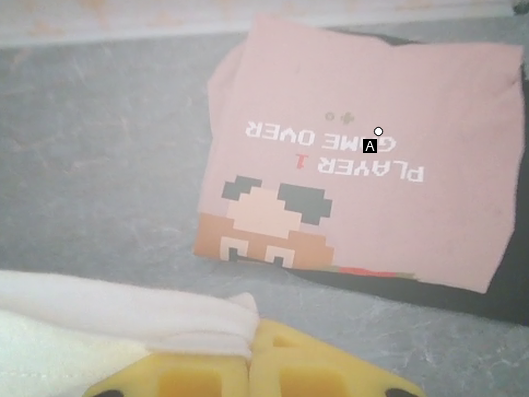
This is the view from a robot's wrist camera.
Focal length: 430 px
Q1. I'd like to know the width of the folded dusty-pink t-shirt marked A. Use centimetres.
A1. 22.7

